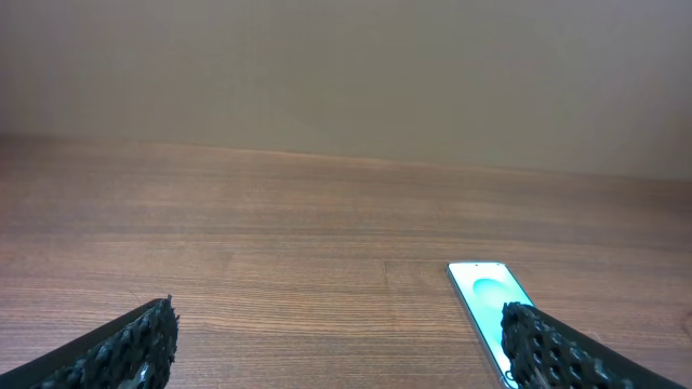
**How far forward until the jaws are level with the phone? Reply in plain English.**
Measured along the approach axis, the fingertips are short of the phone by 0.208 m.

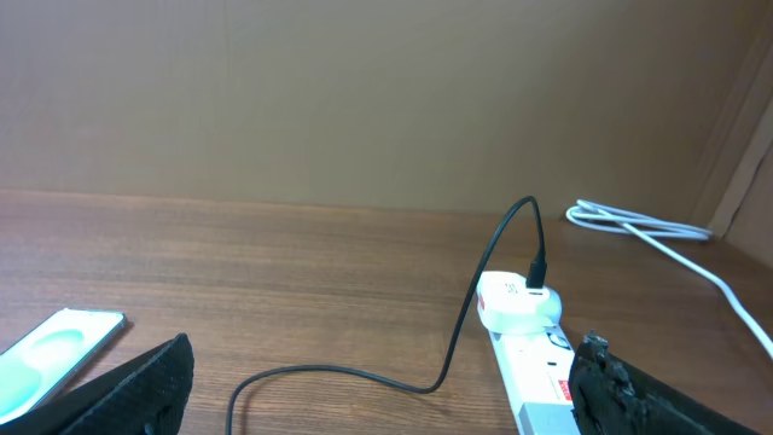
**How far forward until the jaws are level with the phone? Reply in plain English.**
Measured along the approach axis, the fingertips are short of the phone by 0.165 m.

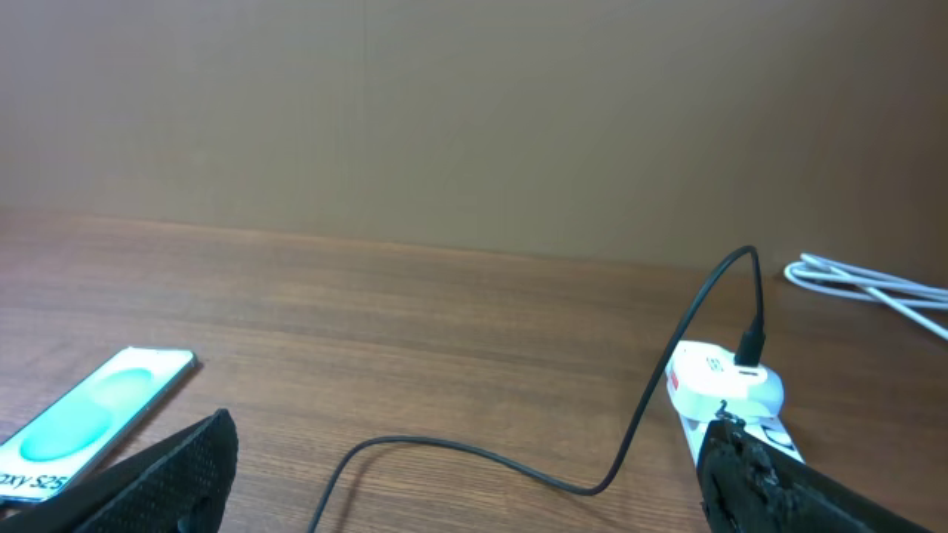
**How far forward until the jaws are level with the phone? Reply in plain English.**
Measured along the approach axis, the fingertips are short of the phone by 0.156 m.

